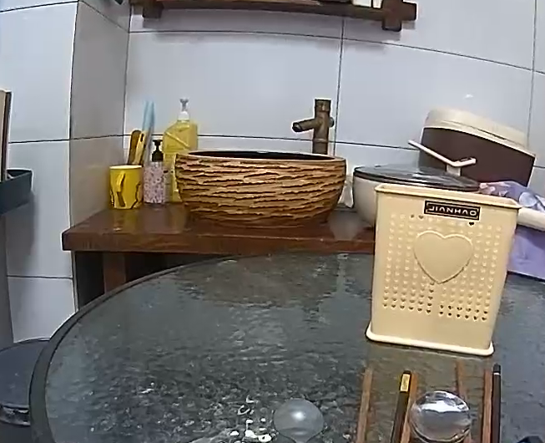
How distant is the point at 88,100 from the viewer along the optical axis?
1.11 metres

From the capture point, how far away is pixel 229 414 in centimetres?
36.3

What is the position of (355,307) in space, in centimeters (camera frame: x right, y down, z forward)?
(10.2, 10.5, 62.0)

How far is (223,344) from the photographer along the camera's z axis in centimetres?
49.1

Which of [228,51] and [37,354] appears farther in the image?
[228,51]

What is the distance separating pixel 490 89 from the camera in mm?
1404

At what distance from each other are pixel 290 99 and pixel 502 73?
25.41 inches

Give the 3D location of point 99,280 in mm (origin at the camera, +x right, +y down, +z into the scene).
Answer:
(-395, 125, 1116)

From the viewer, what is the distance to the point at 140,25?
1.36m

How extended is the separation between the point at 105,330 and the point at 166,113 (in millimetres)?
994

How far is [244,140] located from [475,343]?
1.04 metres

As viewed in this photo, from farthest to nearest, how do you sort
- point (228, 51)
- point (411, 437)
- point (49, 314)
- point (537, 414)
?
point (228, 51) → point (49, 314) → point (537, 414) → point (411, 437)

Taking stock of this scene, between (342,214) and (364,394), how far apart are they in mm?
899

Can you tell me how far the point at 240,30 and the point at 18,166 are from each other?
0.71 metres

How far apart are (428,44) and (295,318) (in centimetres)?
111.0

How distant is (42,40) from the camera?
0.97m

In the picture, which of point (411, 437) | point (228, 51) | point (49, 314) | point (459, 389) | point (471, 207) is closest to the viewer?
point (411, 437)

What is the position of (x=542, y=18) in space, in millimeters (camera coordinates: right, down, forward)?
(821, -667, 1359)

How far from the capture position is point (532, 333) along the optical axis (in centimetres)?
54.1

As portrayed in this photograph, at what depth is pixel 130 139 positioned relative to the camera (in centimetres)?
139.5

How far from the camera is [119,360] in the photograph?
1.464ft

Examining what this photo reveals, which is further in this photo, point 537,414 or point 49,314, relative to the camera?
point 49,314

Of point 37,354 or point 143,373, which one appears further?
point 37,354
